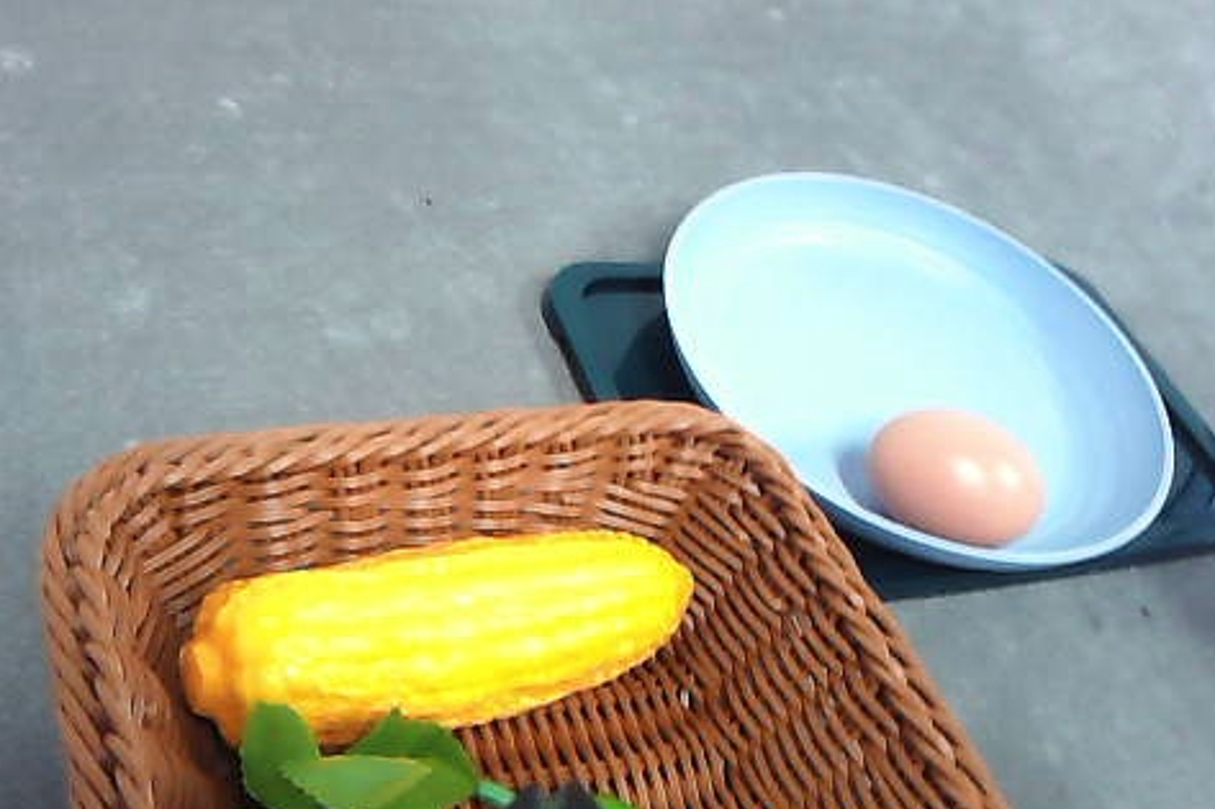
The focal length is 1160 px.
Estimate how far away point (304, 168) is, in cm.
47.0
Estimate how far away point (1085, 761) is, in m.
0.380
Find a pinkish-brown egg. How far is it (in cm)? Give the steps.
Position in the image: (954, 476)
Edge pixels: (869, 452), (1044, 496)
Apparent span = sqrt((1044 - 869)**2 + (496 - 452)**2) = 180 px
Actual span ~ 5.8 cm
Distance = focal length * actual span / apparent span = 1160 * 5.8 / 180 = 37.4 cm
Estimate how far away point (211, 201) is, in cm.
44.2
